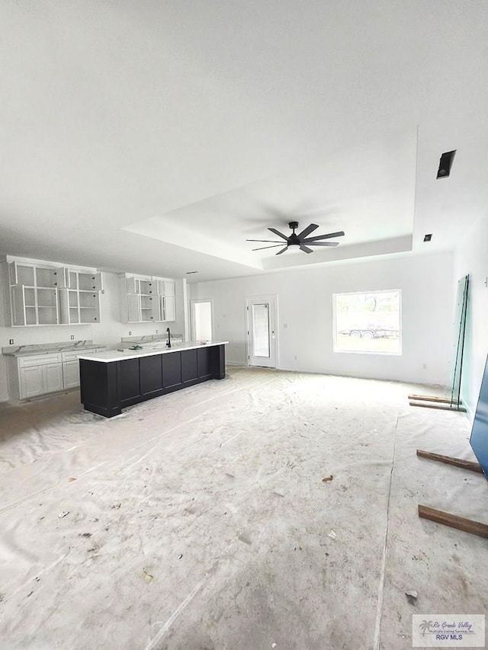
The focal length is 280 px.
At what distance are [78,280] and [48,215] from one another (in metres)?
3.28

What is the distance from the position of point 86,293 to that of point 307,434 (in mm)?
5574

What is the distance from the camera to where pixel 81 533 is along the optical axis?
1898 mm

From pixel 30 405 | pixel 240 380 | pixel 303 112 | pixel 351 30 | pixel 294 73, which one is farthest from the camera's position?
pixel 240 380

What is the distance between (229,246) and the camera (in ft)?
18.2

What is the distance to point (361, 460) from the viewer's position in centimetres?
277

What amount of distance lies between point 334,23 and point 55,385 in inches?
246

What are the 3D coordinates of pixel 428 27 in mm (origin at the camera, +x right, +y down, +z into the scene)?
(752, -1213, 1127)

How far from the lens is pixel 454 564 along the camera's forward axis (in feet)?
5.35

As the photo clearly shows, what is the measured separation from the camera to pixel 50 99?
1.50 metres

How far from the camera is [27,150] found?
192cm

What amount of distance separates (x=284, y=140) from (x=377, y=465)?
2.91 metres

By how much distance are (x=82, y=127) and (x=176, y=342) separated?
546 cm

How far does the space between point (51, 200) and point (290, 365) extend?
6.02 meters

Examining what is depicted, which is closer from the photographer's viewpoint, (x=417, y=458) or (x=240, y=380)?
(x=417, y=458)

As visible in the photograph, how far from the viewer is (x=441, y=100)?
4.92ft

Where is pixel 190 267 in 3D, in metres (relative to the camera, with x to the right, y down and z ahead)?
(-1.21, -1.28, 6.21)

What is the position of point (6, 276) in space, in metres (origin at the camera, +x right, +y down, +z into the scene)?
(-4.32, -0.87, 5.04)

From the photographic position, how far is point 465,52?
1225 mm

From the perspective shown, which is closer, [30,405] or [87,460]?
[87,460]

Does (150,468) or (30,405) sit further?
(30,405)

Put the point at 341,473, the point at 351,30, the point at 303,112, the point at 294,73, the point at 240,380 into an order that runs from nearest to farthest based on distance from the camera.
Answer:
the point at 351,30 < the point at 294,73 < the point at 303,112 < the point at 341,473 < the point at 240,380

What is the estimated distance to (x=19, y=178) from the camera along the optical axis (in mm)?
2270
